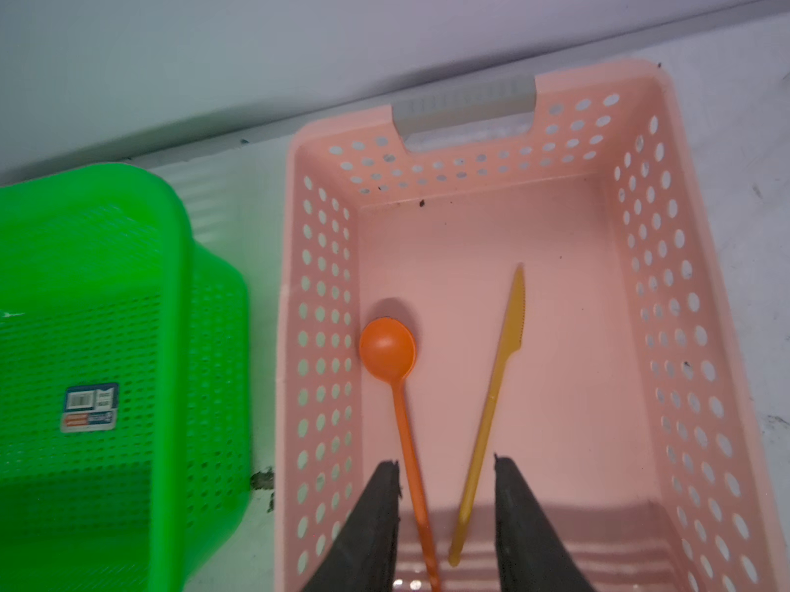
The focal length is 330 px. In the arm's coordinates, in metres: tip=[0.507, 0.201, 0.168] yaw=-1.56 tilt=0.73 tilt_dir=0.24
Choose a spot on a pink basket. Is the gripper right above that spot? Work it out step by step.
Pink basket: at (322, 307)
Spot straight below the gripper: (479, 416)
Gap right in the picture ≈ -0.088 m
Gap up in the picture ≈ 0.064 m
Picture right, in the arm's axes = (cos(yaw), sin(yaw)) = (cos(-1.56), sin(-1.56)) = (0.011, -1.000)
Picture up, in the arm's axes = (-sin(yaw), cos(yaw)) = (1.000, 0.011)
Move = gap right × picture right + gap up × picture up = -0.088 × (0.011, -1.000) + 0.064 × (1.000, 0.011) = (0.063, 0.089) m
Target = tip + move = (0.507, 0.201) + (0.063, 0.089) = (0.570, 0.290) m
Distance to move = √(0.063² + 0.089²) = 0.109 m
Lined up (within 0.02 m)? 0.109 ≥ 0.02, so no
